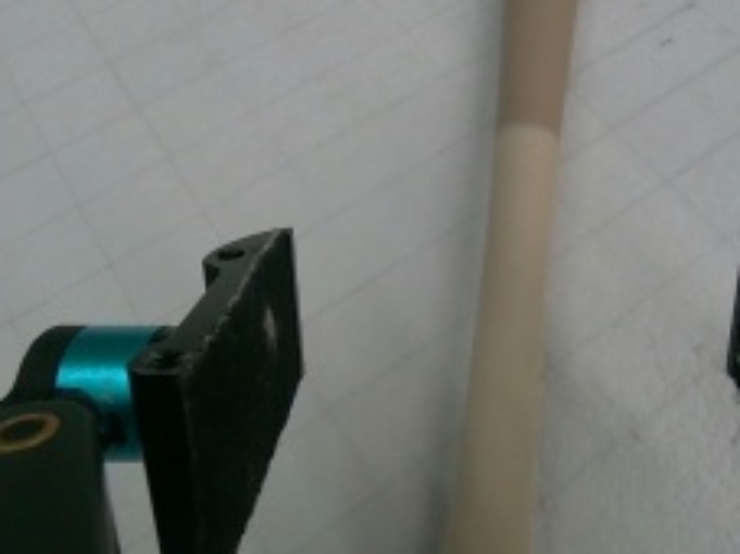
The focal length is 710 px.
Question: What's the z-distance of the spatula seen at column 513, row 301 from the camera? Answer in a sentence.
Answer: It's 15.4 cm away.

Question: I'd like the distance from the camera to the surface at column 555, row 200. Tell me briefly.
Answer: Roughly 16.4 cm.

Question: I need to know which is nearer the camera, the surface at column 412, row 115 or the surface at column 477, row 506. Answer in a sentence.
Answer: That would be the surface at column 477, row 506.

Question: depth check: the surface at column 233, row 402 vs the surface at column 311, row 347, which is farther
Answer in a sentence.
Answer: The surface at column 311, row 347 sits farther back.

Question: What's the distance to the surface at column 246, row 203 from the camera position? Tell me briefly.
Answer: Roughly 17.4 cm from the viewpoint.

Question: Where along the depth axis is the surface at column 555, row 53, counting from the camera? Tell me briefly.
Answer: Somewhere near 18.2 cm.

